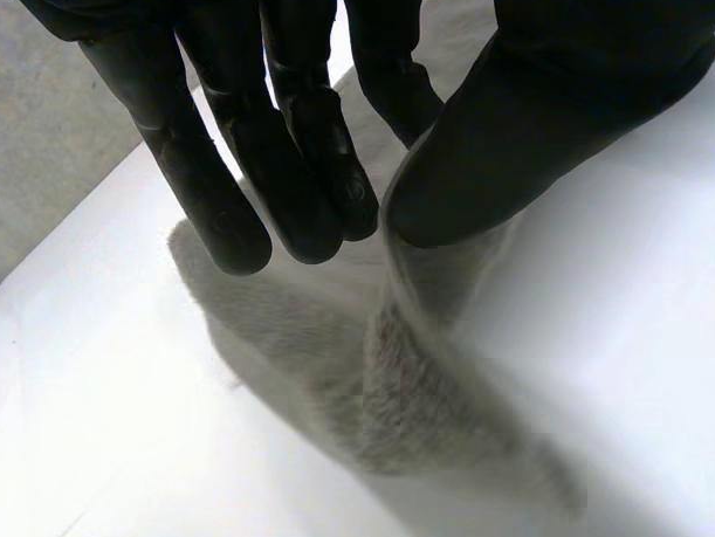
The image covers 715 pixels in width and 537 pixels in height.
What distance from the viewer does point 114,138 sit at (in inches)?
28.14

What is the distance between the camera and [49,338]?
532 mm

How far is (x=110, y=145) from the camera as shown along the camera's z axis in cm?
71.6

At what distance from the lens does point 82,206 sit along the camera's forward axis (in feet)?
2.31

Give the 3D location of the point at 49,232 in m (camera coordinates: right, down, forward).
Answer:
(-0.477, -0.056, 0.712)

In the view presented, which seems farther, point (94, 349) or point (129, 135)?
point (129, 135)

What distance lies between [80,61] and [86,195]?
196mm

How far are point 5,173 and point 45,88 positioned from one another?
0.442ft

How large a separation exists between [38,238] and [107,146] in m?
0.18

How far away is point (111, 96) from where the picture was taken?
2.269 ft

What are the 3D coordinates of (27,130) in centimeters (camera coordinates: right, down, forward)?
(-46.7, -19.6, 65.0)

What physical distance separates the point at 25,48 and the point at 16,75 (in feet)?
0.12

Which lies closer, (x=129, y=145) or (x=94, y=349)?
(x=94, y=349)

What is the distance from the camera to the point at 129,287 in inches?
20.19

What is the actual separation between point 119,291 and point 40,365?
117 mm

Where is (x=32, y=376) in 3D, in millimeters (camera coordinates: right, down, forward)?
(-356, 118, 503)

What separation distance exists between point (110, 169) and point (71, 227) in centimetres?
11.3

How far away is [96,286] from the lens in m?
0.55

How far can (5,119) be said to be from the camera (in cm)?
63.3

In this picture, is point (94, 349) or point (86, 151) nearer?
point (94, 349)

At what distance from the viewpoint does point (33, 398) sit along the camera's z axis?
476mm
